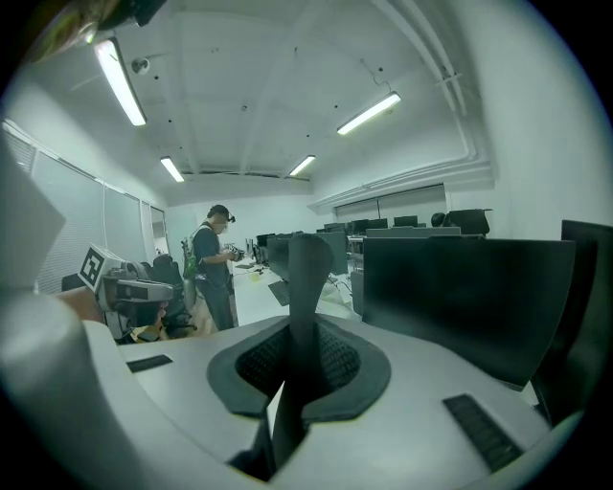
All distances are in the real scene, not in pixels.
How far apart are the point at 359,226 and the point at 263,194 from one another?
10.522 feet

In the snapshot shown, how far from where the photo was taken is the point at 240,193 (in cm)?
424.0

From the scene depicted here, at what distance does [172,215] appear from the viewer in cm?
321.8

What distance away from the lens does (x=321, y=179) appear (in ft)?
15.738

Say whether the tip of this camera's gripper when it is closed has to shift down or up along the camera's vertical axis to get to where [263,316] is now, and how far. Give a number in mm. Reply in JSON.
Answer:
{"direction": "down", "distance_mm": 402}

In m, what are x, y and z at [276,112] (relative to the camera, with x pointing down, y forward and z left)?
(-2.458, 2.144, 0.558)

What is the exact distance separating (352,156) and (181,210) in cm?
501.6

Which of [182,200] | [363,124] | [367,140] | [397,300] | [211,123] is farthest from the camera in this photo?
[182,200]

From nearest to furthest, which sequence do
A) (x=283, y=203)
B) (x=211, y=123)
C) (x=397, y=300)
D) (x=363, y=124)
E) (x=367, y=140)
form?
(x=397, y=300), (x=211, y=123), (x=363, y=124), (x=367, y=140), (x=283, y=203)

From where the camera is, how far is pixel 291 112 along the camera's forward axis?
7.190 feet

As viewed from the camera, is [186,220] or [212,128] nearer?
[212,128]

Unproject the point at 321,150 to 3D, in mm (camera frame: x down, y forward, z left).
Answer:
(-2607, 3670, -432)

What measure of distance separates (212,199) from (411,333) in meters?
4.937

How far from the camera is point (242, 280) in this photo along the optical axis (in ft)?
5.160

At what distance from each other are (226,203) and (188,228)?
4.419 feet

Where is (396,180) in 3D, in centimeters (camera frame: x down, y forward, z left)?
(-132.8, 264.1, -190.7)

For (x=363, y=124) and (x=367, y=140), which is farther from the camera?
(x=367, y=140)

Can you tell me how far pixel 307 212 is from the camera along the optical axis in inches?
211.59

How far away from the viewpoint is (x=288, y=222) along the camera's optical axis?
4.972m

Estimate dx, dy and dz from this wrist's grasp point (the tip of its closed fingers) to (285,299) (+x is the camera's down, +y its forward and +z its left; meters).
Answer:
(0.355, 0.896, 0.139)

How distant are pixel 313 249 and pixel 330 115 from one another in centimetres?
340.3

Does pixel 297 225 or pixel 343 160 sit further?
pixel 297 225

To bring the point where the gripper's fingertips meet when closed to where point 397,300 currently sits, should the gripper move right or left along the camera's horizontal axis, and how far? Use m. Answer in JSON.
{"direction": "right", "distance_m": 0.266}

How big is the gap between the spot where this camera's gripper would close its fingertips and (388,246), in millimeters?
364

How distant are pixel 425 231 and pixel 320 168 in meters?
4.959

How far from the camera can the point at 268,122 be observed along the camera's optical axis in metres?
2.385

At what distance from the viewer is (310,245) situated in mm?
106
